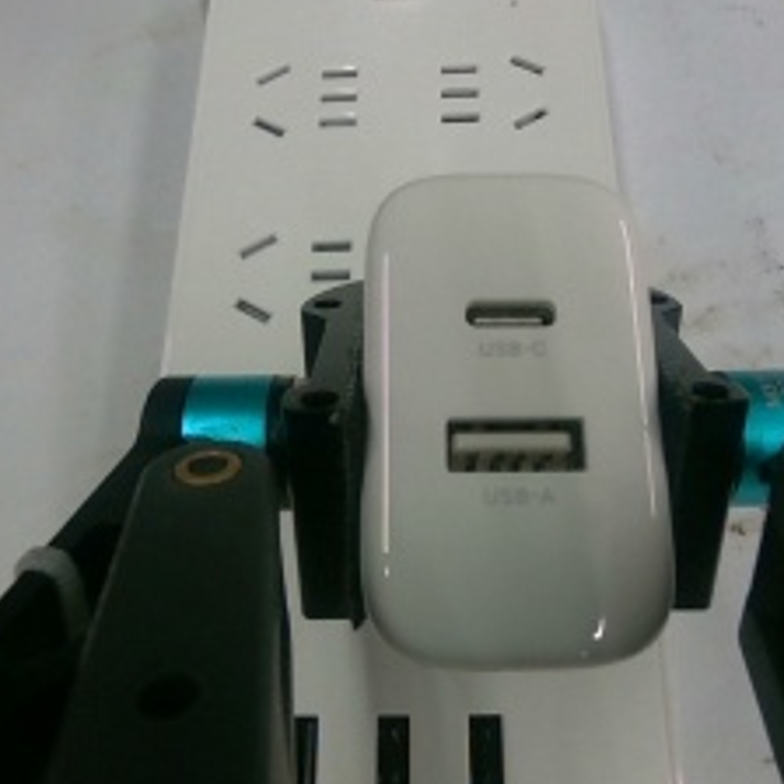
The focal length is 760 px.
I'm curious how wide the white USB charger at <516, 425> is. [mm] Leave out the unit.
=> 33
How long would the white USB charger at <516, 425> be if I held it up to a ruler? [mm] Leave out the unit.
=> 63
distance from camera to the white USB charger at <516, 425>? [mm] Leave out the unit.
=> 90
